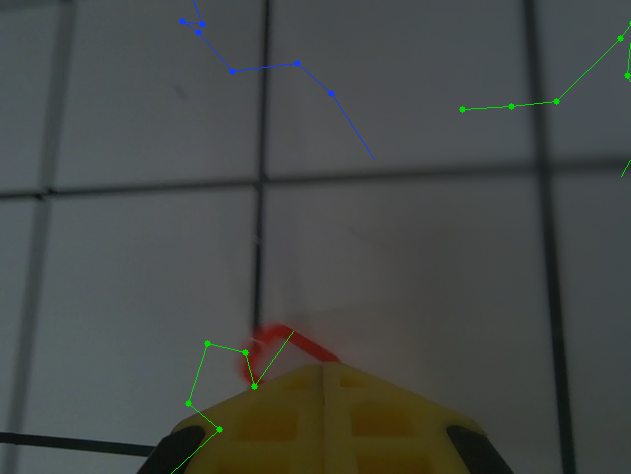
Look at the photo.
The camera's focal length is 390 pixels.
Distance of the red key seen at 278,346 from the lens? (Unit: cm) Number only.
13.8
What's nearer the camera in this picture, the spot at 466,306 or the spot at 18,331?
spot at 466,306
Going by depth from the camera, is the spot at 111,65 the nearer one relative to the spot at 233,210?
No
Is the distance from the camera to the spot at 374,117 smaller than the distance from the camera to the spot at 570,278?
No
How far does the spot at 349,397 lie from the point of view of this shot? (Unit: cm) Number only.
7.3
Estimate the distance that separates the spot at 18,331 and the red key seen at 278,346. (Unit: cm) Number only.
11.2
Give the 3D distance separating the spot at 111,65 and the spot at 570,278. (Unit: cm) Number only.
20.2
